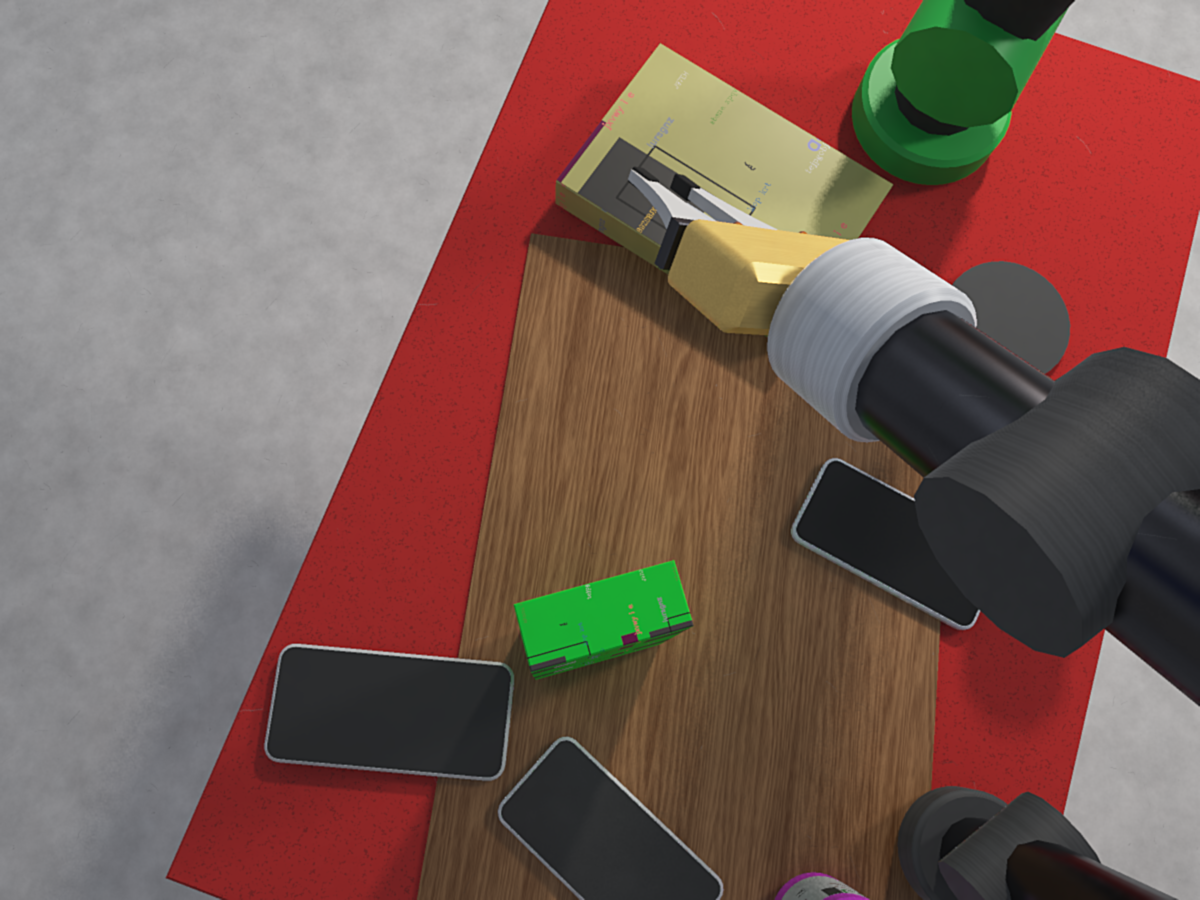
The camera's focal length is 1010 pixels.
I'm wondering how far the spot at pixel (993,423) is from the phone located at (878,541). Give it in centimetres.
44.6 centimetres
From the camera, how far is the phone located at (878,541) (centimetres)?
71.9 centimetres
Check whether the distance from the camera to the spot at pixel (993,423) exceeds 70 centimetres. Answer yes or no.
no
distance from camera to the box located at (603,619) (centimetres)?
53.4 centimetres
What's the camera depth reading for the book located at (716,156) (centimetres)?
75.7 centimetres
